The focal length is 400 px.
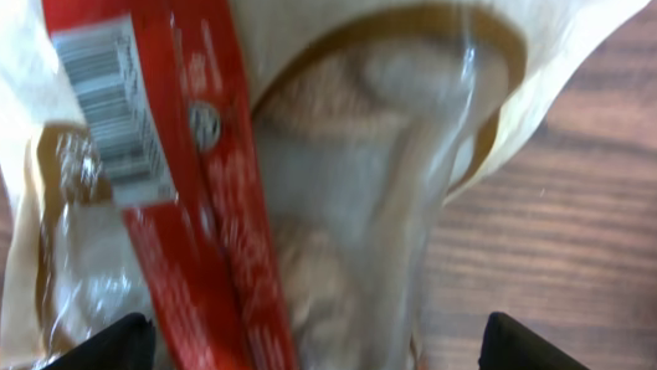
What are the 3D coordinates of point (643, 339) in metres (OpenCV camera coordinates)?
(0.104, 0.051, 0.136)

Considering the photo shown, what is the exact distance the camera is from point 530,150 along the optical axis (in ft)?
0.37

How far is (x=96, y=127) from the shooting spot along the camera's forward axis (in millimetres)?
75

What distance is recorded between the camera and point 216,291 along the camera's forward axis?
0.08 m

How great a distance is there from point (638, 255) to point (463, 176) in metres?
0.07

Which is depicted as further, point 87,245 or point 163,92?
point 87,245

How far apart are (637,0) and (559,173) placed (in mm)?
45

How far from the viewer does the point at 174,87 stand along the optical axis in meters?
0.07

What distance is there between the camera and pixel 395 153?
3.52 inches

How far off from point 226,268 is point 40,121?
0.06 m

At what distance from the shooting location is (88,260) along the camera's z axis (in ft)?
0.31

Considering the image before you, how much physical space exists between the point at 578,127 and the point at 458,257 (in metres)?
0.05

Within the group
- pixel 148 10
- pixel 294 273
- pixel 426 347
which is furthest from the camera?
pixel 426 347

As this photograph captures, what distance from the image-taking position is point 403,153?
0.09 meters

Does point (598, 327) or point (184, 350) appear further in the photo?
point (598, 327)

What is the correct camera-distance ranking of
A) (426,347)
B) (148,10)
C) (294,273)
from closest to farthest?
(148,10), (294,273), (426,347)

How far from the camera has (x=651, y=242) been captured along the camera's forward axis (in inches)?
4.89

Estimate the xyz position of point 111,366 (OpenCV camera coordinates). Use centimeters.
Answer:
(-4.2, 3.5, 7.4)

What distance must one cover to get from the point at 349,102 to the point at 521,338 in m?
0.06

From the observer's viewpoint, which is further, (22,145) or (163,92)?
(22,145)

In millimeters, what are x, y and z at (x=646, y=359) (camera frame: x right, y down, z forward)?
(107, 59, 138)

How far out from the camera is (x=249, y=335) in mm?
87
